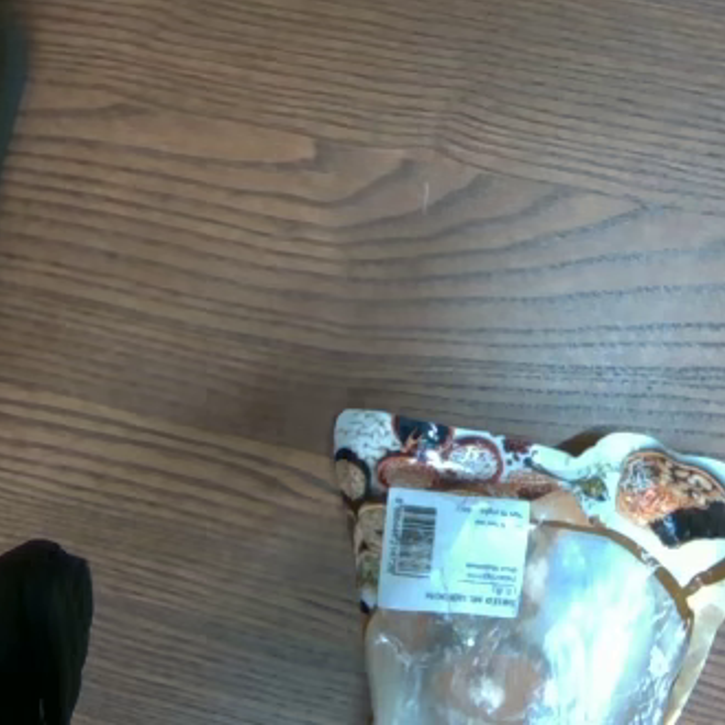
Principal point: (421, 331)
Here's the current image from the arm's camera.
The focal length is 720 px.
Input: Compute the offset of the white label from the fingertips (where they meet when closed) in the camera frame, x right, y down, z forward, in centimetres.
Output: 1.1, 3.6, 14.7
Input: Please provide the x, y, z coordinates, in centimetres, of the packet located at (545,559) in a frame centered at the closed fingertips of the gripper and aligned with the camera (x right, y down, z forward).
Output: 4.3, 4.4, 15.1
